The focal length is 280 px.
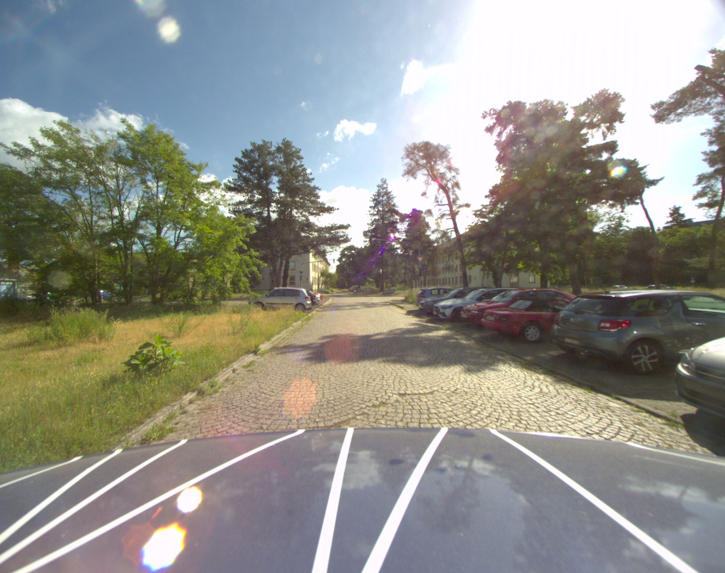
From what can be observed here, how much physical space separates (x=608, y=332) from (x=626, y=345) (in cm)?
30

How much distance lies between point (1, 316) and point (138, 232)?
6.02 metres

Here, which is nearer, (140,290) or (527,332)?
(527,332)

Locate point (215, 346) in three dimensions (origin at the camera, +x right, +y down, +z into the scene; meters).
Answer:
(-3.57, 1.46, 6.54)

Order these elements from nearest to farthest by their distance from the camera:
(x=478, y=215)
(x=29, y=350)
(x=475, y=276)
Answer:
1. (x=29, y=350)
2. (x=478, y=215)
3. (x=475, y=276)

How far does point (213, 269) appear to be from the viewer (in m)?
16.1

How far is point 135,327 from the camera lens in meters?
10.1

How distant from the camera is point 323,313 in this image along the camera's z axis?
57.7 ft

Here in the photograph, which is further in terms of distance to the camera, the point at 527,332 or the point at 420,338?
the point at 420,338

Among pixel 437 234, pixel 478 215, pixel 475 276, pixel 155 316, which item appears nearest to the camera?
pixel 155 316

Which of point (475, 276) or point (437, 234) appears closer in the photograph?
point (437, 234)

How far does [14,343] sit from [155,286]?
8572 millimetres

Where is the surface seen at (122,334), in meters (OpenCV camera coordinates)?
(-7.06, 1.40, 7.80)

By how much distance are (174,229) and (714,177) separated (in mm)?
66059

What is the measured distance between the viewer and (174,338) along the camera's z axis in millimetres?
8167

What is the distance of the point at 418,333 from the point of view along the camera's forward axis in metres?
9.70

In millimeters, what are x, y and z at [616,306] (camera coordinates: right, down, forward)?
(4701, 364, 5360)

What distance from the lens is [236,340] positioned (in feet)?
24.9

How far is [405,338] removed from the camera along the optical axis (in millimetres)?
8802

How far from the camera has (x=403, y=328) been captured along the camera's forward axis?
35.5 feet

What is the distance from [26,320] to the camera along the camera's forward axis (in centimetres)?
986

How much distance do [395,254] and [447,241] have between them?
1807cm

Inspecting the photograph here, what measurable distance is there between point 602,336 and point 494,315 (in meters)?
3.27
